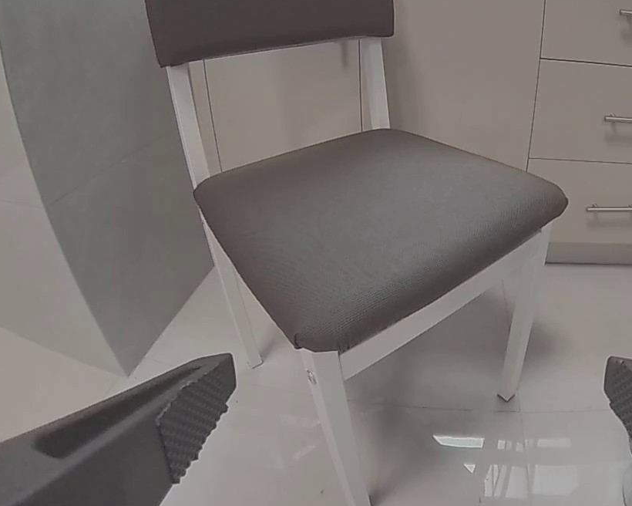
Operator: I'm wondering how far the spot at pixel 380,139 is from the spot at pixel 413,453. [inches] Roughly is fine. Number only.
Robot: 21
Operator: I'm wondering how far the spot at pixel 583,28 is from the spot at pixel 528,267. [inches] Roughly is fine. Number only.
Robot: 20
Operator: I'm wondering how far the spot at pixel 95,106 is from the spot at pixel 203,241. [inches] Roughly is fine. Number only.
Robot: 19
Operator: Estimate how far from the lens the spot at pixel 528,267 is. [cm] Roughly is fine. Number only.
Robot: 51
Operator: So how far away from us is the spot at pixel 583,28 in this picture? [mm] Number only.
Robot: 572
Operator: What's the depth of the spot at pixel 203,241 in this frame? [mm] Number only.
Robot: 1090
